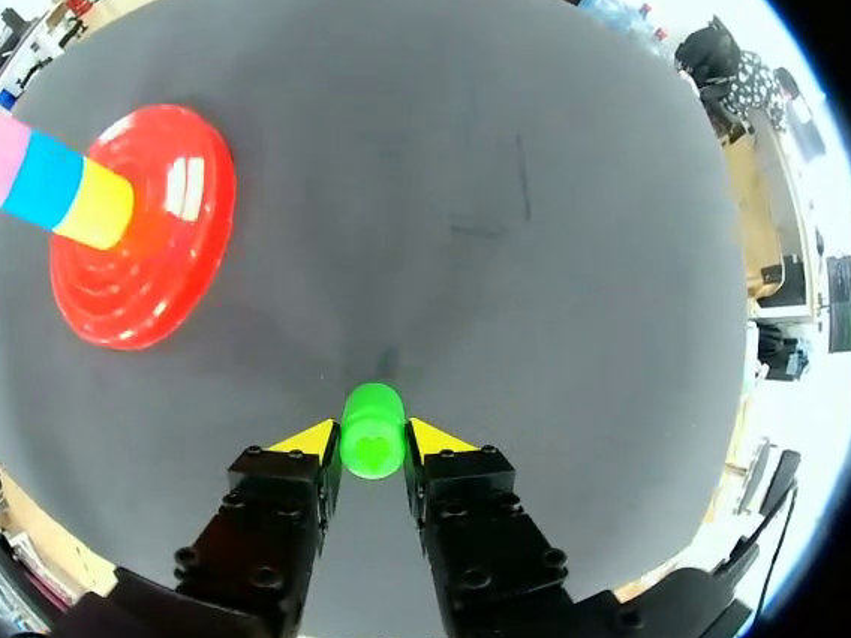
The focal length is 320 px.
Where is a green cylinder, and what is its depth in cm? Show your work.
Location: (373, 417)
Endpoints: (340, 431), (403, 431)
Size in the image = 403 − 340 = 63 px
True size ≈ 2.3 cm
Depth = focal length × true size ÷ size in the image = 320 × 2.3 ÷ 63 = 11.7 cm
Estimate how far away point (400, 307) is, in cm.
17.1
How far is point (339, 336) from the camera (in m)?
0.17
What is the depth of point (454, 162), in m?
0.17
